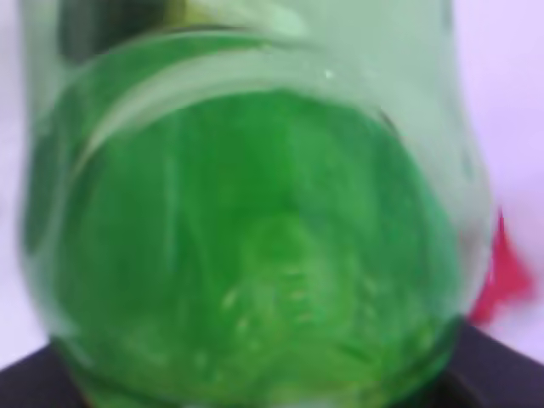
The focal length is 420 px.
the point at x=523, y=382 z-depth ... 6 centimeters
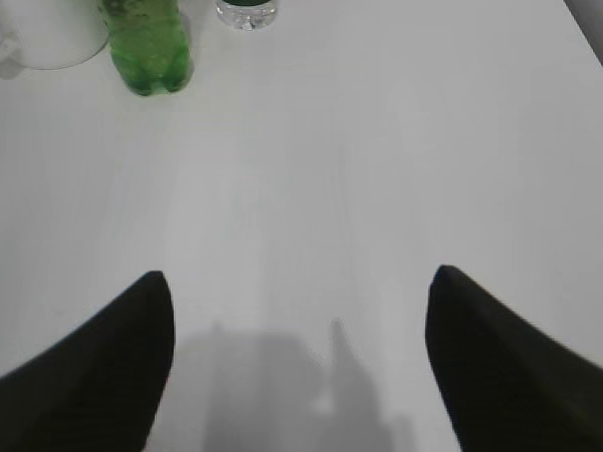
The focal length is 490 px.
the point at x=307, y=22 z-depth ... 44 centimeters
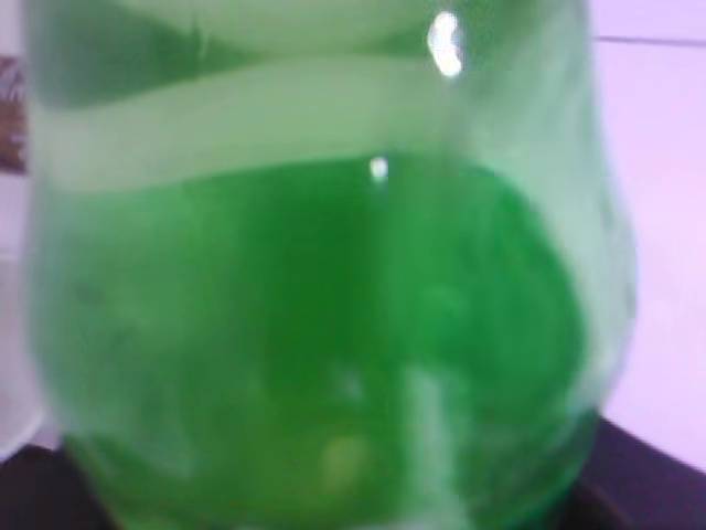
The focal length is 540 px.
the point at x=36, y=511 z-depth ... 6 centimeters
